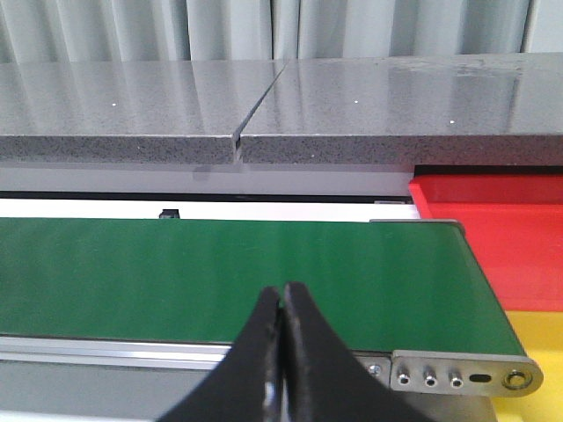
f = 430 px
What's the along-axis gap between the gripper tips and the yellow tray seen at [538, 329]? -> 180 mm
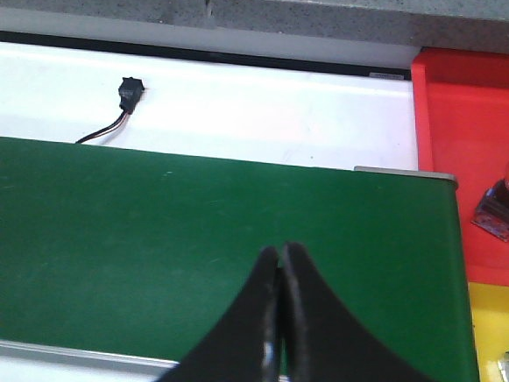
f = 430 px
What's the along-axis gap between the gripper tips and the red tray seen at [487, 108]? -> 356 mm
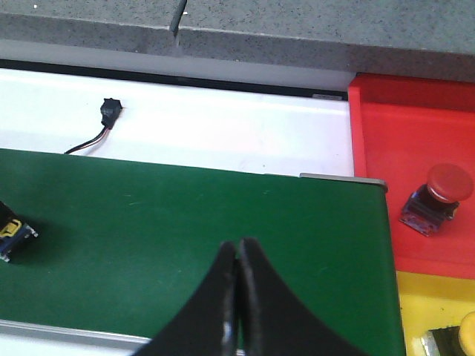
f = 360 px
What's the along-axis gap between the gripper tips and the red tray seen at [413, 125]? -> 355 mm
